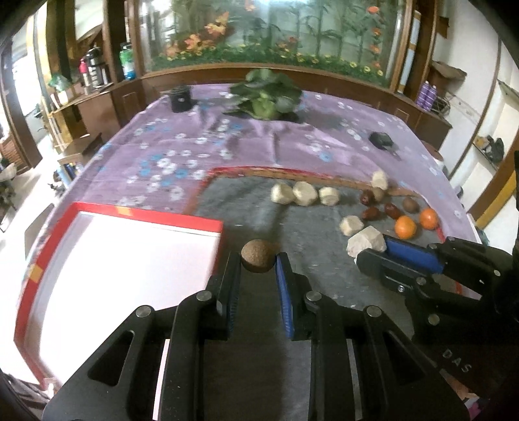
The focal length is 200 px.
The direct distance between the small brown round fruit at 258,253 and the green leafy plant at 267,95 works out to 0.37 m.
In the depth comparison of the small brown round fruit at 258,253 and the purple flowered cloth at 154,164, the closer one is the small brown round fruit.
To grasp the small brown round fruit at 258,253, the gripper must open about 0.02 m.
